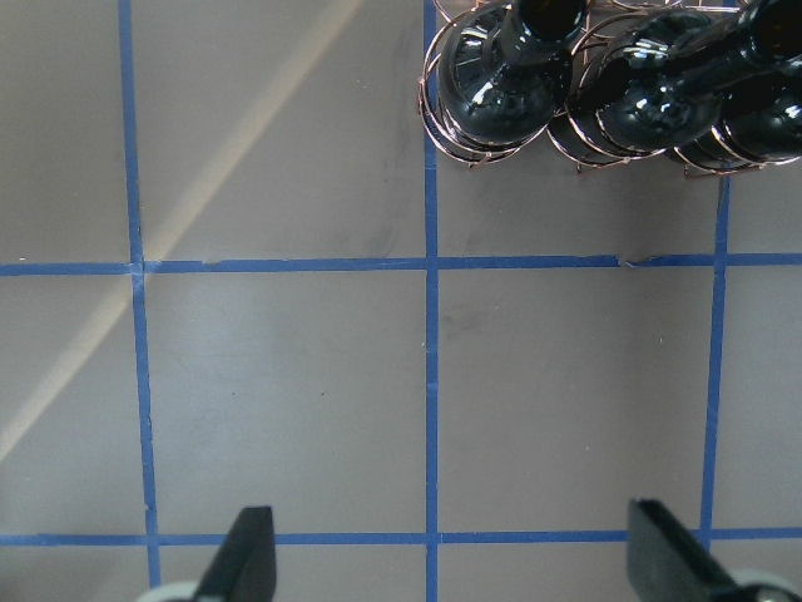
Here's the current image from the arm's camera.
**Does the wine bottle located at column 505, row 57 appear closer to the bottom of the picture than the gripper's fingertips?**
No.

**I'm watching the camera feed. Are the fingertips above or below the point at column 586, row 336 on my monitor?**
The fingertips appear below the point at column 586, row 336 in the photo.

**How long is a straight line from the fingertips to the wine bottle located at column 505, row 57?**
Something like 207 millimetres.

